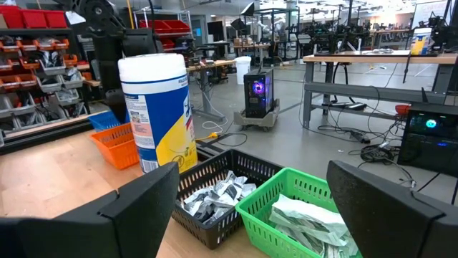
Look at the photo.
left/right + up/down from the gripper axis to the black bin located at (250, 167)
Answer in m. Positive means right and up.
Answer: (0.021, -0.133)
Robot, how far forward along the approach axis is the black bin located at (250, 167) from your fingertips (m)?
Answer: 0.236
